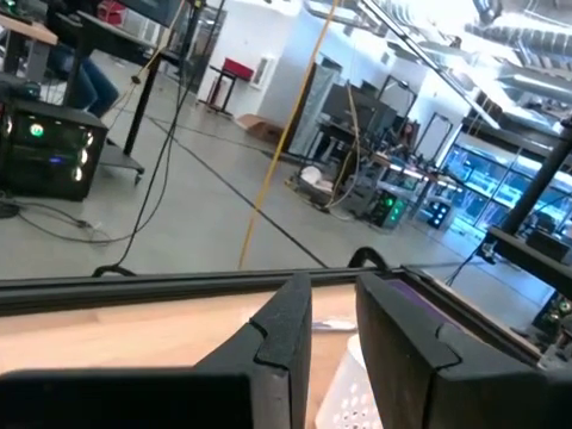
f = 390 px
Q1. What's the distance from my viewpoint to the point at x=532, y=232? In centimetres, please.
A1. ~113.4 cm

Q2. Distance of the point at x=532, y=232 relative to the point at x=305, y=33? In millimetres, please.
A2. ~5670 mm

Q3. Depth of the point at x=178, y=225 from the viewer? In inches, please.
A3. ~101.2 in

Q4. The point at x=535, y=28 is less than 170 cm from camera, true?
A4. No

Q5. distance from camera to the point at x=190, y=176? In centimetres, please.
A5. ~359.8 cm

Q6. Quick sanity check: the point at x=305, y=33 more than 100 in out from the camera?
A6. Yes

